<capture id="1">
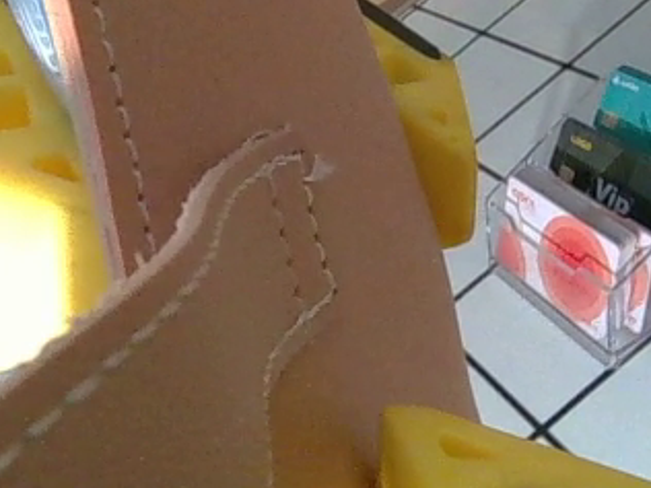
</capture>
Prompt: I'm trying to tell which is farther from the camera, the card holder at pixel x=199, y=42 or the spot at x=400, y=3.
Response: spot at x=400, y=3

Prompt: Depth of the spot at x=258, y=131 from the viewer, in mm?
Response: 94

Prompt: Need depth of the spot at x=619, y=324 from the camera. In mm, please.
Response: 413

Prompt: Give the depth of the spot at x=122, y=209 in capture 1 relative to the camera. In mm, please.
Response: 78

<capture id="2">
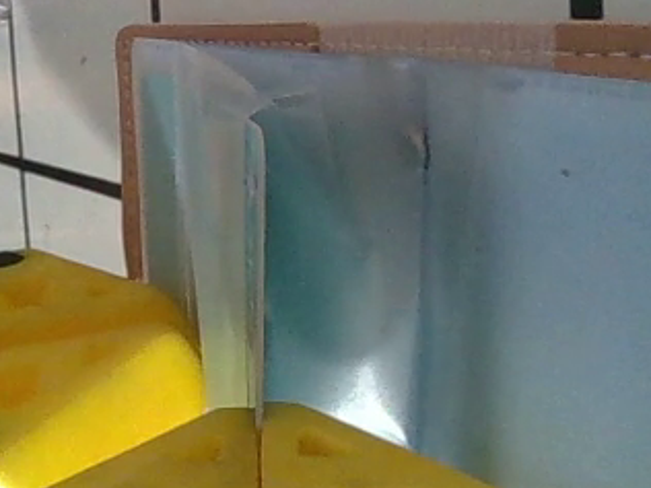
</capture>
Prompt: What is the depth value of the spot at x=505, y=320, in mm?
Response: 97

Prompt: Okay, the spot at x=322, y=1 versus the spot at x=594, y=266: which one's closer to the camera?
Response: spot at x=594, y=266

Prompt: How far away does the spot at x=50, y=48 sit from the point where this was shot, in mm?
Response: 212

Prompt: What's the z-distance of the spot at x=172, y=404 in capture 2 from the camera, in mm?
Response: 129

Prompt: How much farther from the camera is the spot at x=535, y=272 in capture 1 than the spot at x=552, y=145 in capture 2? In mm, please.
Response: 376

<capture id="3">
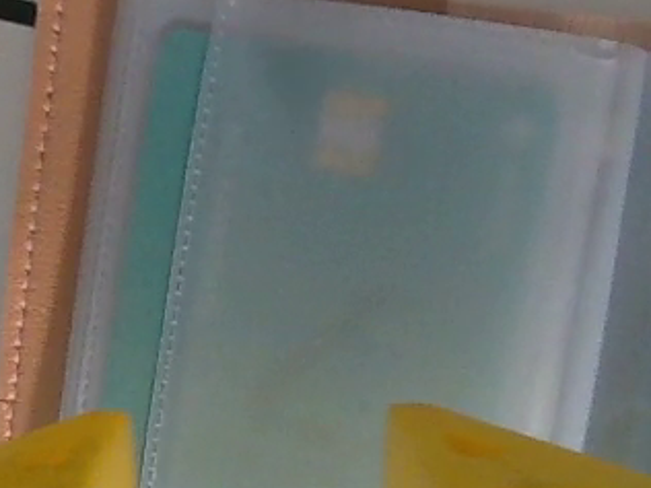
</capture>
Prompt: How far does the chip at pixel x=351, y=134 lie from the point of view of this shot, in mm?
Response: 113

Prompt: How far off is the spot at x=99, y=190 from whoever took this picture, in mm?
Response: 114

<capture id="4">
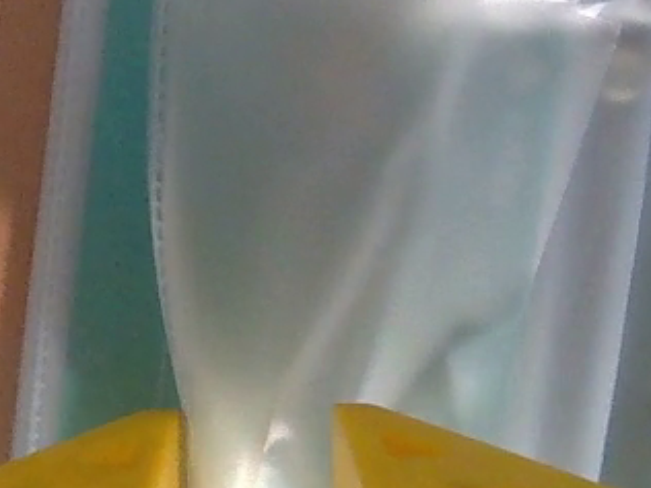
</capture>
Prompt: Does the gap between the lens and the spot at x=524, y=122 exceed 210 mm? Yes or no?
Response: no

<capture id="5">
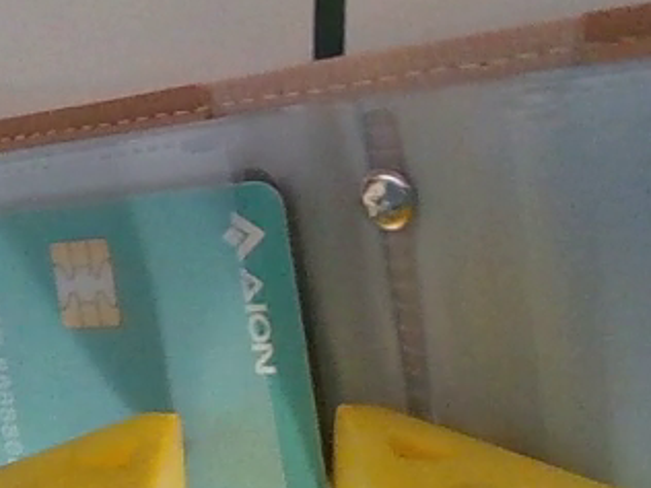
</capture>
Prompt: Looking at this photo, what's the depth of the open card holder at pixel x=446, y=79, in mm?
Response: 87

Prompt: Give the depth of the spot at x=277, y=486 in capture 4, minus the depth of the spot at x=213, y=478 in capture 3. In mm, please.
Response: -21

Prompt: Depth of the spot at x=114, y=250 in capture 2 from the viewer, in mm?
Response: 198

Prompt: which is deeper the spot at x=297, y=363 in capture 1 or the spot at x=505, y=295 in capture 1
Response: spot at x=505, y=295 in capture 1

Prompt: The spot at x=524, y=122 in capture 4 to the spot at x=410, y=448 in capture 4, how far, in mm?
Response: 40

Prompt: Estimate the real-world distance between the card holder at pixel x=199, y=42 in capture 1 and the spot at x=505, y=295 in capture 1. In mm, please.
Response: 417

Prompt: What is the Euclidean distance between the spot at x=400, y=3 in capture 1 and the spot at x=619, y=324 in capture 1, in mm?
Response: 451

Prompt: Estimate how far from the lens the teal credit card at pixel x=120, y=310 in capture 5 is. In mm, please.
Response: 100

